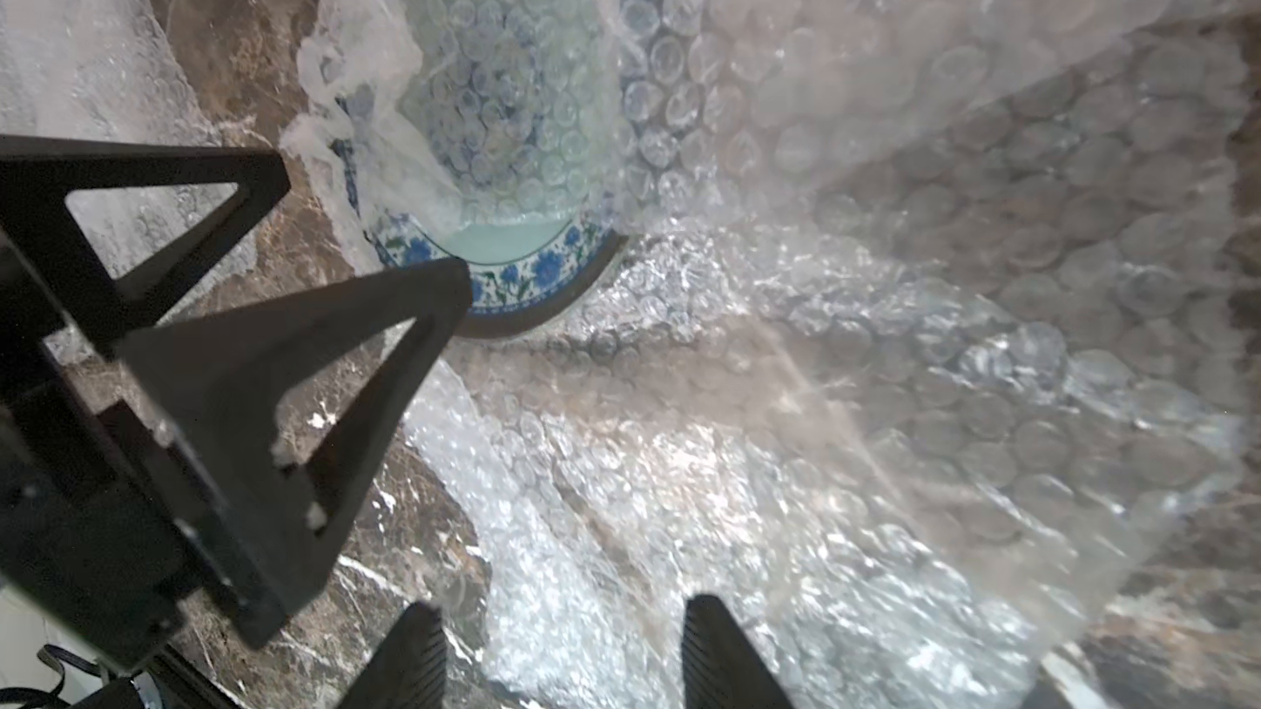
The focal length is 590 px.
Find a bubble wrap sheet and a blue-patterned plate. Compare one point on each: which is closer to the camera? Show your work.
Bubble wrap sheet: at (880, 411), depth: about 15.1 cm
Blue-patterned plate: at (538, 266), depth: about 19.9 cm
Compare the depths: 15.1 < 19.9
Answer: bubble wrap sheet
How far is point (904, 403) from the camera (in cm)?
14.8
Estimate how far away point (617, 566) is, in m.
0.205
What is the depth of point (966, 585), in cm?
14.6
